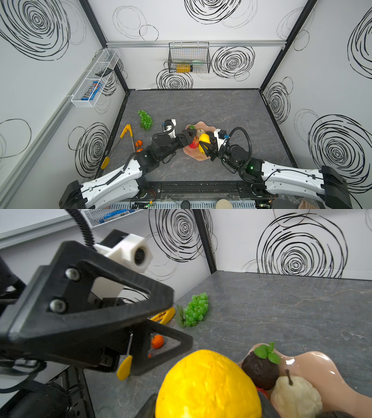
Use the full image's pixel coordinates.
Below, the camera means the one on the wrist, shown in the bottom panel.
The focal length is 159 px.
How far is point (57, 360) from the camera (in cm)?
11.3
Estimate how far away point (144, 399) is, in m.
0.37
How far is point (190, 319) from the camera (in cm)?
52.4
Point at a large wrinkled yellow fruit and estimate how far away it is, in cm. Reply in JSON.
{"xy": [208, 397], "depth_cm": 6.7}
